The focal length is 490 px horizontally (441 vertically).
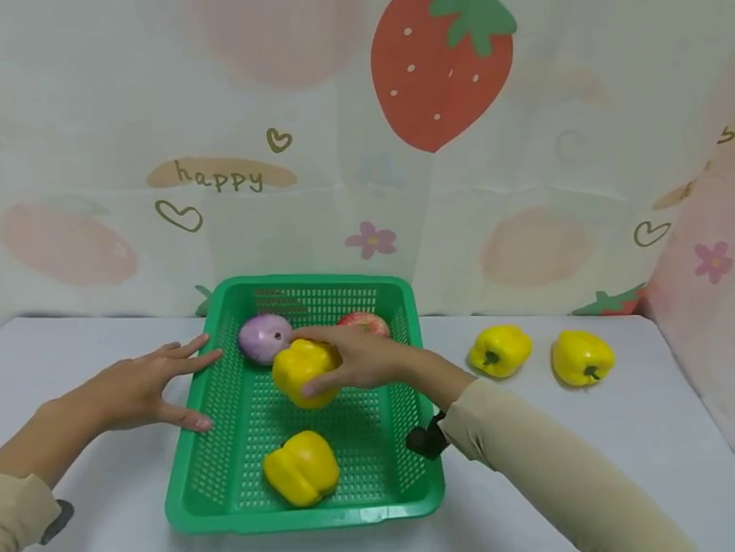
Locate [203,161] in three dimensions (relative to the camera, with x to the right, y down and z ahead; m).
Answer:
(-0.174, -0.135, 0.534)

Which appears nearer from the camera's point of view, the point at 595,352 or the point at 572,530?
the point at 572,530

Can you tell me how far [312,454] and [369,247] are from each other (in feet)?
0.993

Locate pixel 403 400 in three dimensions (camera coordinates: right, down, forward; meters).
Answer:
(0.049, 0.186, 0.650)

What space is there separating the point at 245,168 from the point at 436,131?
0.211 metres

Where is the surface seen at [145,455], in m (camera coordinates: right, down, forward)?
(-0.260, 0.235, 0.588)

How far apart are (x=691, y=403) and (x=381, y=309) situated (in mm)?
477

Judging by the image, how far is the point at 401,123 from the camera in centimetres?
51.1

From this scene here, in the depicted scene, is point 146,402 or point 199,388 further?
point 199,388

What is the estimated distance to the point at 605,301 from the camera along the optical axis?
75.8 cm

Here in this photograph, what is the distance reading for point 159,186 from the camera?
22.26 inches

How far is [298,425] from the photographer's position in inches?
25.86

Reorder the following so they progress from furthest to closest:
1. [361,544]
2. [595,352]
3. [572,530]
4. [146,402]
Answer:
[595,352]
[361,544]
[146,402]
[572,530]

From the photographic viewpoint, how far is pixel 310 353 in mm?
530

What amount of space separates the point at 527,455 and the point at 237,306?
17.92 inches

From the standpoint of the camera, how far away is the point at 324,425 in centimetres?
64.4

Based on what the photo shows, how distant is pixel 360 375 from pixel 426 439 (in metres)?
0.091

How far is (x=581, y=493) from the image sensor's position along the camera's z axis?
12.60 inches

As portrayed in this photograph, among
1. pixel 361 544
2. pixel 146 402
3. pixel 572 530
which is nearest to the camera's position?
pixel 572 530

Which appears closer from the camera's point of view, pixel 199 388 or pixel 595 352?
pixel 199 388

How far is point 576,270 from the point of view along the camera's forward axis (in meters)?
0.700

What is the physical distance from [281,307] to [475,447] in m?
0.394

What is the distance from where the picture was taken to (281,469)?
20.88 inches
